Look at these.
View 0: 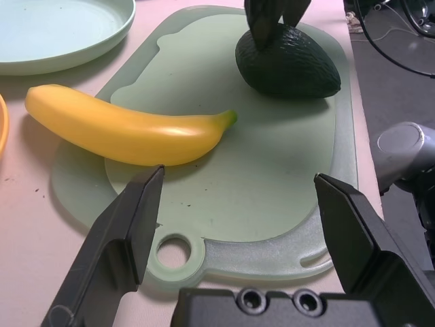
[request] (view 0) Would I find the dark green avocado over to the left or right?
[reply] Right
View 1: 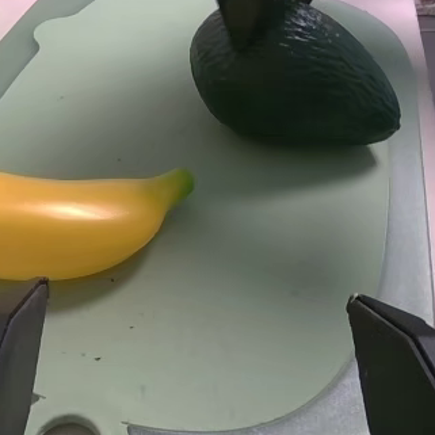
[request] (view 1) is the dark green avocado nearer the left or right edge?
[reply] Right
